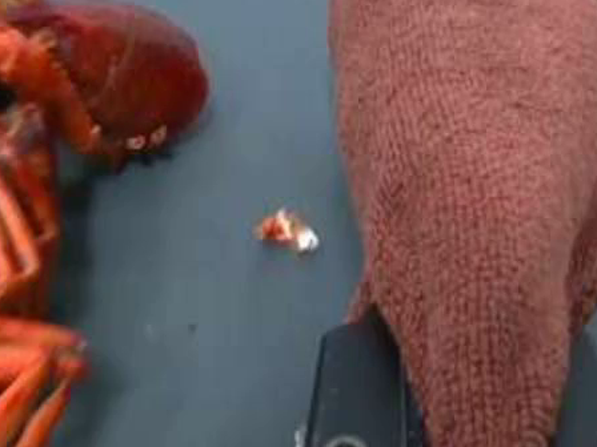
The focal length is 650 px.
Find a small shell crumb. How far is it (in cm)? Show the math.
Location: (287, 233)
Edges: (261, 221), (319, 241)
Apparent size = sqrt((319 - 261)^2 + (241 - 221)^2) = 61 px
Real size: about 1.6 cm
Depth = focal length * real size / apparent size = 650 * 1.6 / 61 = 17.0 cm
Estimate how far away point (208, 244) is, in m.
0.165
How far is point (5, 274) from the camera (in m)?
0.141
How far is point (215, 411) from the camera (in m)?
0.143
